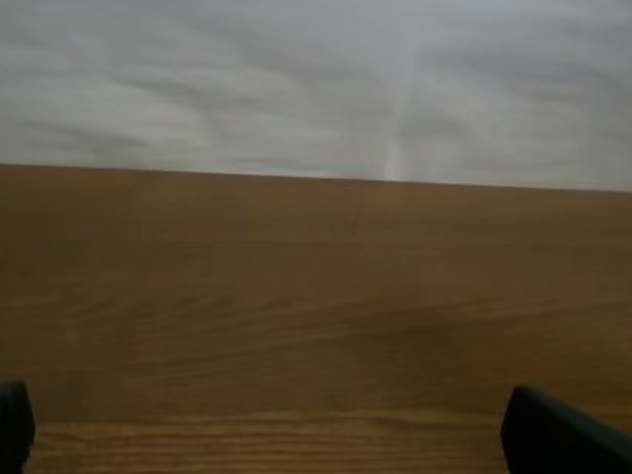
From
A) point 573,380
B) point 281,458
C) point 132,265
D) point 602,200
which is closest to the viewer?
point 281,458

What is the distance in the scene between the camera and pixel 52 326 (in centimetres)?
34.4

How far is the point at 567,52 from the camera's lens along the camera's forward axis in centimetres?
64.0

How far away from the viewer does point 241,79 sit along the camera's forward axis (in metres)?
0.573

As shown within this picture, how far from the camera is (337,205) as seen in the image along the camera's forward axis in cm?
59.4

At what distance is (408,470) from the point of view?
0.294 m

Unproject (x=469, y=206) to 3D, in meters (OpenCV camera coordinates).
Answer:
(0.192, -0.039, 0.645)

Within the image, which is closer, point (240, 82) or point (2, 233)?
point (2, 233)

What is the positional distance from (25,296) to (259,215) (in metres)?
0.252

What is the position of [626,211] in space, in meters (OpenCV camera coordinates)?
(0.420, -0.035, 0.712)

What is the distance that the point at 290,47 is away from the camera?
566 millimetres

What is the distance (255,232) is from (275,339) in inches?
6.43

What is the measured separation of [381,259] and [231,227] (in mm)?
156

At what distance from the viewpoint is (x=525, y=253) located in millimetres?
559

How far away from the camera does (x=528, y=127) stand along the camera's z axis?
68.6cm

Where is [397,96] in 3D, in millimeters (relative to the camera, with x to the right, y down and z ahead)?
(100, -176, 624)

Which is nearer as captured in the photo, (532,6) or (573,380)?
(573,380)

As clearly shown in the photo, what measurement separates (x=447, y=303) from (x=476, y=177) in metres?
0.315

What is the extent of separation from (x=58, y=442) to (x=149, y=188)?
34.3cm

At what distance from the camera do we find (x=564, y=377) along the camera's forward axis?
1.280ft

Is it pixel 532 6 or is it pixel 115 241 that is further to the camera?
pixel 532 6

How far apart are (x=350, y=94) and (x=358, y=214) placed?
15.2 centimetres

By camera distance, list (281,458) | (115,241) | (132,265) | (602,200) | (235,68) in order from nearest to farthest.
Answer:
1. (281,458)
2. (132,265)
3. (115,241)
4. (235,68)
5. (602,200)
